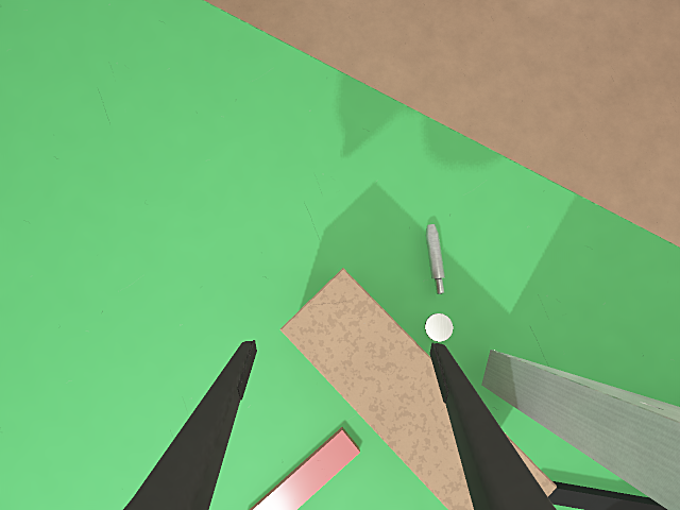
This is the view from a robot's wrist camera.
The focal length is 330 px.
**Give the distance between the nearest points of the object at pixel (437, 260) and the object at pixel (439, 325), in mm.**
13

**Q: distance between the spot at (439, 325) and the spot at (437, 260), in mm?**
45

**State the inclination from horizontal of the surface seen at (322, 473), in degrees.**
0

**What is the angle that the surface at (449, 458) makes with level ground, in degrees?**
0

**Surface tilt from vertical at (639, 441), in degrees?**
0

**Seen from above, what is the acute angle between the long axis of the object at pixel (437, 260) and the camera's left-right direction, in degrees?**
84

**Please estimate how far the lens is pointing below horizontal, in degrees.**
84

